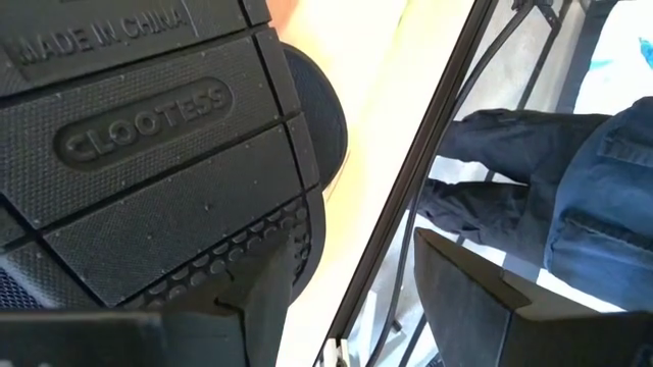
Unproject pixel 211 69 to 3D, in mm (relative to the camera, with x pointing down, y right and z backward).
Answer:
(-34, -34, -96)

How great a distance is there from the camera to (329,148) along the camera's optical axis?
6.15 inches

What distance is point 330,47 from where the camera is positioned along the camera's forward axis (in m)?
0.178

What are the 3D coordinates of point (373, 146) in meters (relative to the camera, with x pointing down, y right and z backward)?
(-0.026, 0.029, -0.213)

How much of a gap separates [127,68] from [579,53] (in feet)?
7.320

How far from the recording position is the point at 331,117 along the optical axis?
152mm

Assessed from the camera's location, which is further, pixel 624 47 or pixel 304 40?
pixel 624 47

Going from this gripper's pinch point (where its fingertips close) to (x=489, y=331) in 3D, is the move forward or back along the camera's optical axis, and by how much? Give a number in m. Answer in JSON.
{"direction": "back", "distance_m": 0.045}

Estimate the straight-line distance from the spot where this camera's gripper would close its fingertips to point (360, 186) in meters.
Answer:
0.109

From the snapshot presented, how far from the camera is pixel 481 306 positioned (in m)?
0.067

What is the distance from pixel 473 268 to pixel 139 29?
100mm

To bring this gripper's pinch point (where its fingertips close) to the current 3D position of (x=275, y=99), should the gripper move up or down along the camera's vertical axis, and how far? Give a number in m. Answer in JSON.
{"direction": "up", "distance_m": 0.048}

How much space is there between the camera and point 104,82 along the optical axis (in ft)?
0.263

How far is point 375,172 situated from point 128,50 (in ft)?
0.534

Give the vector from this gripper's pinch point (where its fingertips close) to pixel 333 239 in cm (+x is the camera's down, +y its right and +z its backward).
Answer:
(1.6, -0.7, -10.8)

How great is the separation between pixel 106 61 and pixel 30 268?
0.054 meters

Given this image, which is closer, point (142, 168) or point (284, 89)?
point (142, 168)

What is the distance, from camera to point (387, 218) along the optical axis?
0.784ft

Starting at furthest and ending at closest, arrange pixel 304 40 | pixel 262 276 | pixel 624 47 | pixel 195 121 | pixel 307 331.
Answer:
pixel 624 47 > pixel 307 331 > pixel 304 40 > pixel 195 121 > pixel 262 276

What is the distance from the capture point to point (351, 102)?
0.640ft

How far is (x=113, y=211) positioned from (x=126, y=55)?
4.0 cm

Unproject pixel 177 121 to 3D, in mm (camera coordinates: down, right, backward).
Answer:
(-18, -43, -93)

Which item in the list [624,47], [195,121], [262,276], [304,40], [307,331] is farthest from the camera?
[624,47]

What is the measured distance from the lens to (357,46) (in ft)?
0.611

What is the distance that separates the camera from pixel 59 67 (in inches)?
2.93
